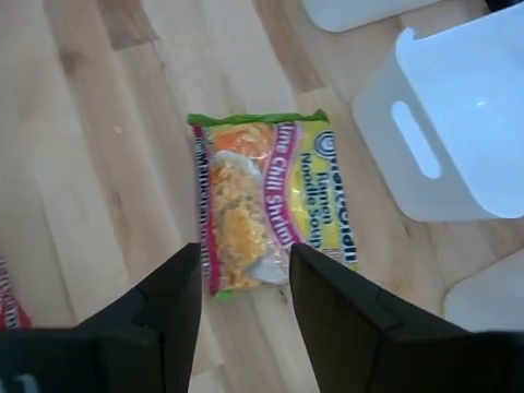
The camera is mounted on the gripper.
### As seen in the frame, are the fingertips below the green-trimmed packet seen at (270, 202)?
Yes

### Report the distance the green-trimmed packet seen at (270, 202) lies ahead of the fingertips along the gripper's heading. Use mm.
137 mm

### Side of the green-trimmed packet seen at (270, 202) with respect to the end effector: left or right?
Right

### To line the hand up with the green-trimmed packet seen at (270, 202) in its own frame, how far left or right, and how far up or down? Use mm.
28 mm to the right, 35 mm down

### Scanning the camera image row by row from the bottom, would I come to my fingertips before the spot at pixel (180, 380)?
No

